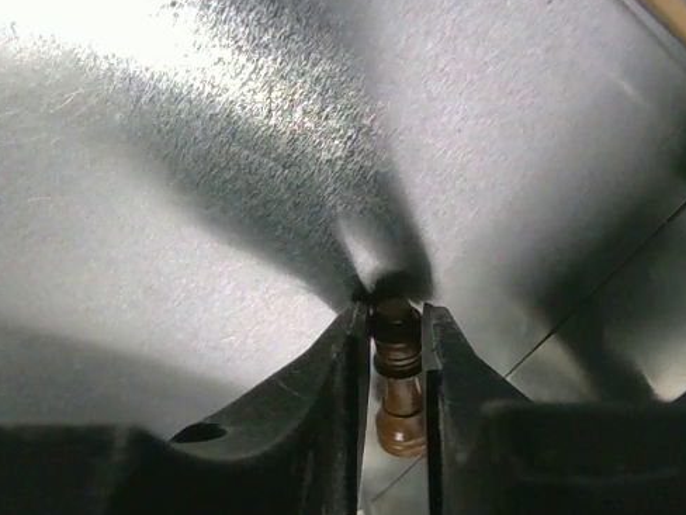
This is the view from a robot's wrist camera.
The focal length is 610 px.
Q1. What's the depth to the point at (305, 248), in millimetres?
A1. roughly 141 millimetres

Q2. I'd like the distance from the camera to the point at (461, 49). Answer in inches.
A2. roughly 4.5 inches

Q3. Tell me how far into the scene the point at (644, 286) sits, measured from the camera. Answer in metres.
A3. roughly 0.151 metres

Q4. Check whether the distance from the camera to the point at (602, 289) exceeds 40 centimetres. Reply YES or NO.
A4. NO

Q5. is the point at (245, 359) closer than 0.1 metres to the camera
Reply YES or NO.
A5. NO

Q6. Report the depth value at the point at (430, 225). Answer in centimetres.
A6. roughly 14.2 centimetres

